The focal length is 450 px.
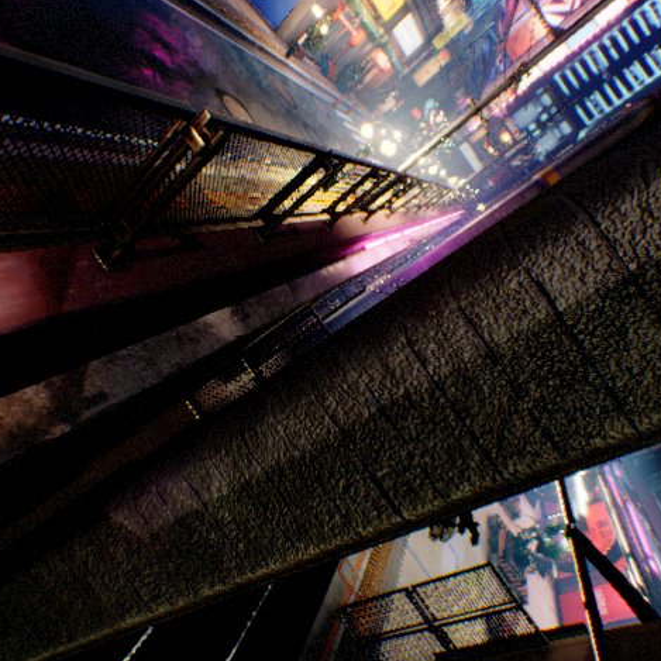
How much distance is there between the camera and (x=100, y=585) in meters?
4.76

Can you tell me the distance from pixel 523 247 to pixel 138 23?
1046cm

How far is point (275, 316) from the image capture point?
21.0ft

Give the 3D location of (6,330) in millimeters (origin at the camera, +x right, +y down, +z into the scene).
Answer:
(-1782, 3, 2325)

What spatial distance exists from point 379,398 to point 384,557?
15.4 meters

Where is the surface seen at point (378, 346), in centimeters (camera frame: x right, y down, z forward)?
(31, 11, 309)

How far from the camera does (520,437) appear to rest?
115 inches

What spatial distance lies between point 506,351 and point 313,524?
204 cm

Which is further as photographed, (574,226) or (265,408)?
(265,408)

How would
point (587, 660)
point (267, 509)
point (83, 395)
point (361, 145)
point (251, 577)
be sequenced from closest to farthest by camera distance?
1. point (83, 395)
2. point (267, 509)
3. point (251, 577)
4. point (587, 660)
5. point (361, 145)

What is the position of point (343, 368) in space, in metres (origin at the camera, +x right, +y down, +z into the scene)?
(0.07, 0.28, 3.21)

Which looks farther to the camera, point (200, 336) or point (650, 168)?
point (200, 336)

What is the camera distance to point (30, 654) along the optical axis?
225 inches

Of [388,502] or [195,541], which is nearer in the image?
[388,502]

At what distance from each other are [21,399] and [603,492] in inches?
773

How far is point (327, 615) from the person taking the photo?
41.5ft

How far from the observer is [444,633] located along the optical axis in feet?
40.0

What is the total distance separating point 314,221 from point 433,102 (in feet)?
152

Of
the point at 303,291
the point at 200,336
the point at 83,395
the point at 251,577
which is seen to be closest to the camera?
the point at 83,395

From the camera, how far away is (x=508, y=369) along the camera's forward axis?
2.83m

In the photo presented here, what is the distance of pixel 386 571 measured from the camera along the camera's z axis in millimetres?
16007

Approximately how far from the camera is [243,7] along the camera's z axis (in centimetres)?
1837

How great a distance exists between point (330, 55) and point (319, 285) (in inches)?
944
